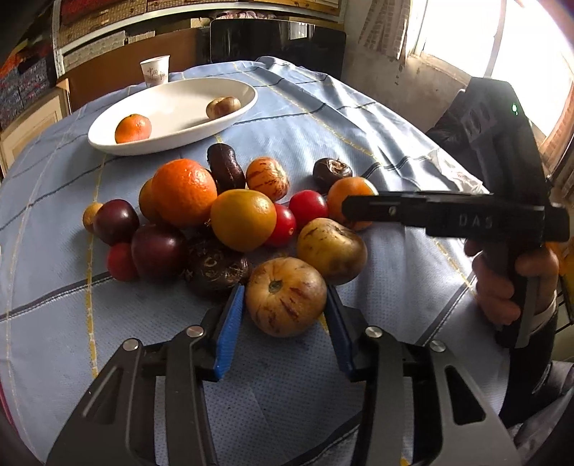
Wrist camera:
### Which is farther out, the tan striped round fruit at (285, 296) or the brown fruit at (222, 107)?
The brown fruit is more distant.

### Which is farther out, the blue tablecloth at (359, 118) or the point at (118, 276)?
The blue tablecloth at (359, 118) is more distant.

### Which is farther out, the white oval dish at (179, 108) or the point at (423, 205)?
The white oval dish at (179, 108) is more distant.

### Which is farther out, the paper cup at (155, 72) or the point at (304, 168)?
The paper cup at (155, 72) is more distant.

### Estimate how far from the lens the point at (257, 242) is.
12.4 centimeters, roughly.

### please estimate depth for the point at (297, 338)
Depth: 11.9 centimeters.

